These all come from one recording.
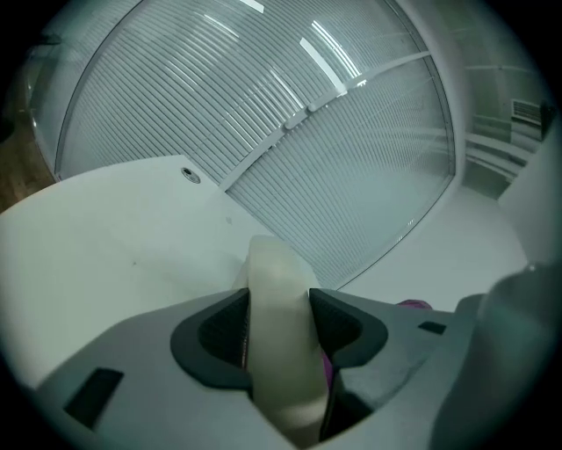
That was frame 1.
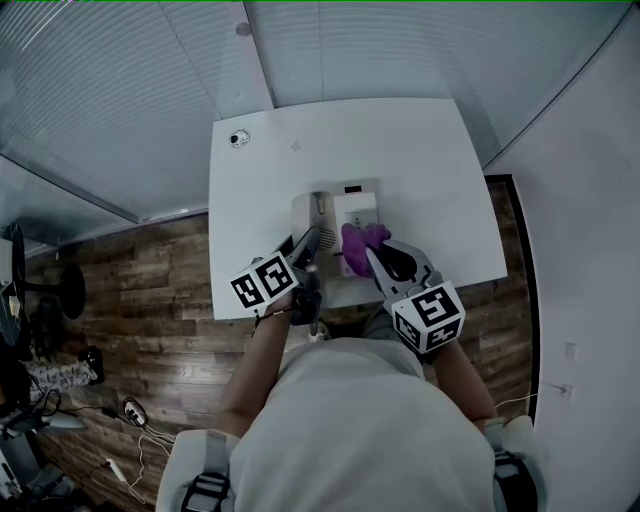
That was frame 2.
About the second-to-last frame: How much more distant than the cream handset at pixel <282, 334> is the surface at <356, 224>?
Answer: 0.629 m
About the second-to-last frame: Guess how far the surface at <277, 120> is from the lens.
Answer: 0.398 m
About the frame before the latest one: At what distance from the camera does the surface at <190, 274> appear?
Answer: 0.164 m
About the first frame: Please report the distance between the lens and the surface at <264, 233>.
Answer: 0.533 m
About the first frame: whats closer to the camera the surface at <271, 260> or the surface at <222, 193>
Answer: the surface at <271, 260>
